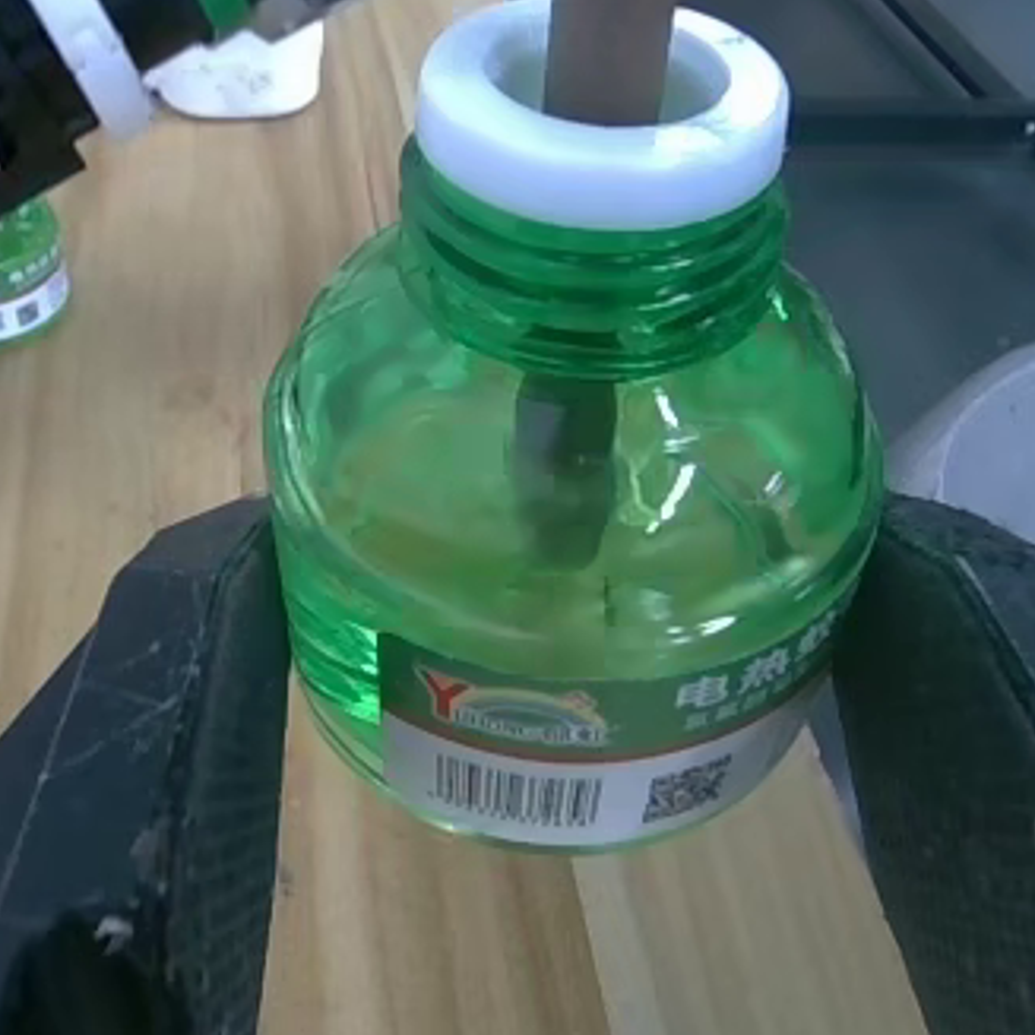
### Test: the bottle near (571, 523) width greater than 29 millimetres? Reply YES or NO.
YES

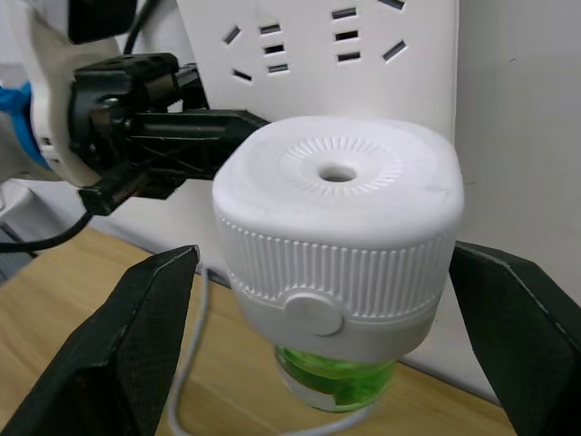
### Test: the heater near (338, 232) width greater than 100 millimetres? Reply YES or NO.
NO

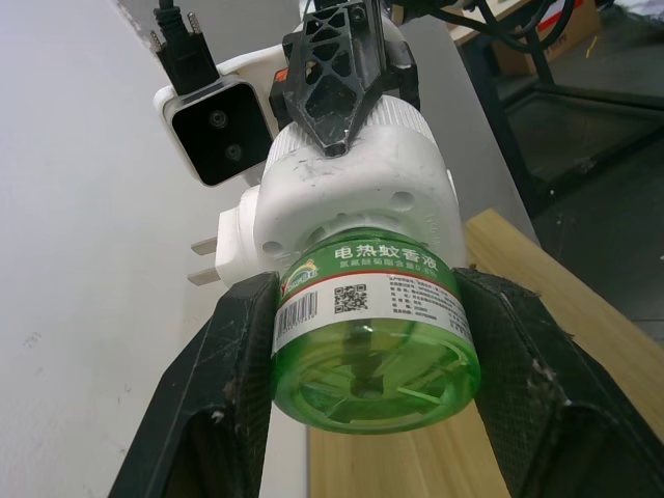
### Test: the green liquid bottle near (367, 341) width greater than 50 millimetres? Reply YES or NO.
NO

